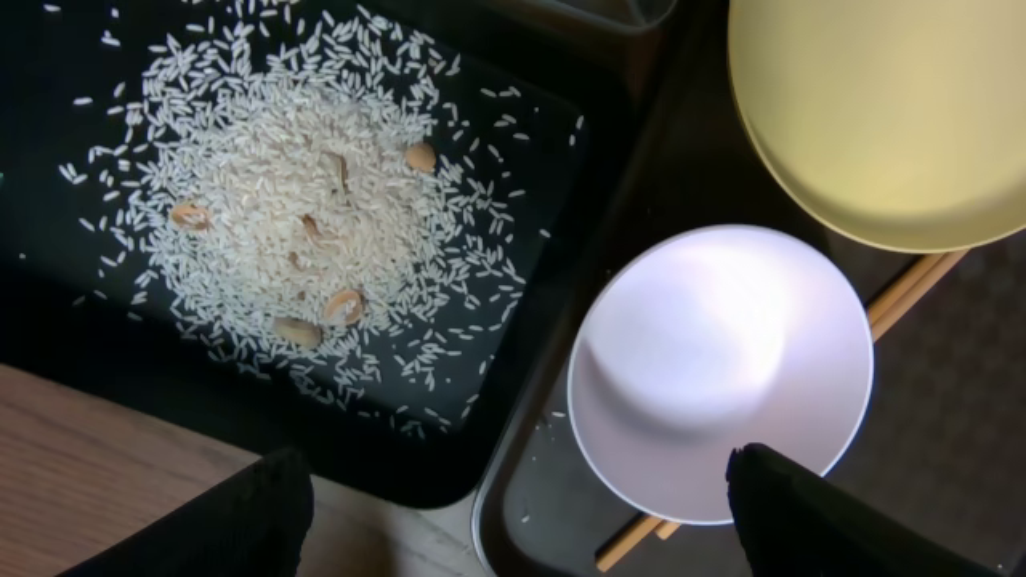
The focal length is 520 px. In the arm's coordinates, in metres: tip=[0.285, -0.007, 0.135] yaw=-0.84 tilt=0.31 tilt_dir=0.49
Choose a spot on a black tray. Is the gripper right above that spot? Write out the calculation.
Black tray: at (96, 347)
Going straight down, the gripper lands at: (489, 316)
Offset right in the image ~ -0.166 m
Offset up in the image ~ -0.011 m
Image right, in the arm's axes = (cos(yaw), sin(yaw)) = (cos(-0.84), sin(-0.84)) = (0.667, -0.745)
Image up, in the arm's axes = (-sin(yaw), cos(yaw)) = (0.745, 0.667)
Move = offset right * image right + offset up * image up = -0.166 * (0.667, -0.745) + (-0.011) * (0.745, 0.667) = (-0.119, 0.116) m
Target = tip + move = (0.285, -0.007) + (-0.119, 0.116) = (0.166, 0.109) m
Length of the move = sqrt((-0.119)**2 + 0.116**2) = 0.166 m
Lined up (within 0.02 m)? 0.166 >= 0.02, so no
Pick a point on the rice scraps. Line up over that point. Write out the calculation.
Rice scraps: at (305, 209)
Going straight down, the gripper lands at: (489, 316)
Offset right in the image ~ -0.076 m
Offset up in the image ~ 0.047 m
Image right, in the arm's axes = (cos(yaw), sin(yaw)) = (cos(-0.84), sin(-0.84)) = (0.667, -0.745)
Image up, in the arm's axes = (-sin(yaw), cos(yaw)) = (0.745, 0.667)
Move = offset right * image right + offset up * image up = -0.076 * (0.667, -0.745) + 0.047 * (0.745, 0.667) = (-0.016, 0.088) m
Target = tip + move = (0.285, -0.007) + (-0.016, 0.088) = (0.269, 0.081) m
Length of the move = sqrt((-0.016)**2 + 0.088**2) = 0.089 m
Already lined up (within 0.02 m)? 0.089 >= 0.02, so no
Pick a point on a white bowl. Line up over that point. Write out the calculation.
White bowl: at (723, 369)
Going straight down, the gripper lands at: (489, 316)
Offset right in the image ~ 0.110 m
Offset up in the image ~ -0.025 m
Image right, in the arm's axes = (cos(yaw), sin(yaw)) = (cos(-0.84), sin(-0.84)) = (0.667, -0.745)
Image up, in the arm's axes = (-sin(yaw), cos(yaw)) = (0.745, 0.667)
Move = offset right * image right + offset up * image up = 0.110 * (0.667, -0.745) + (-0.025) * (0.745, 0.667) = (0.055, -0.099) m
Target = tip + move = (0.285, -0.007) + (0.055, -0.099) = (0.340, -0.106) m
Length of the move = sqrt(0.055**2 + (-0.099)**2) = 0.113 m
Already lined up (within 0.02 m)? 0.113 >= 0.02, so no
